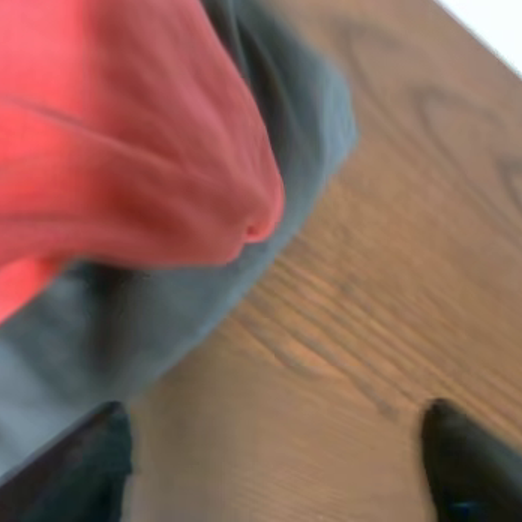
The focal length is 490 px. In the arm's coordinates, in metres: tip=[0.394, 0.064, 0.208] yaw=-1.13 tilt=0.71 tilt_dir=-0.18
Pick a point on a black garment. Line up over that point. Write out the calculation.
Black garment: at (116, 321)
Going straight down, the gripper lands at: (144, 358)
Error right in the picture: about -0.013 m
Error up in the picture: about 0.016 m
Picture right, in the arm's axes = (cos(yaw), sin(yaw)) = (cos(-1.13), sin(-1.13)) = (0.427, -0.904)
Picture up, in the arm's axes = (-sin(yaw), cos(yaw)) = (0.904, 0.427)
Move = error right * picture right + error up * picture up = -0.013 * (0.427, -0.904) + 0.016 * (0.904, 0.427) = (0.009, 0.019) m
Goal = tip + move = (0.394, 0.064) + (0.009, 0.019) = (0.403, 0.083) m
Distance to move = sqrt(0.009^2 + 0.019^2) = 0.021 m
Already lined up (within 0.02 m)? 0.021 >= 0.02, so no
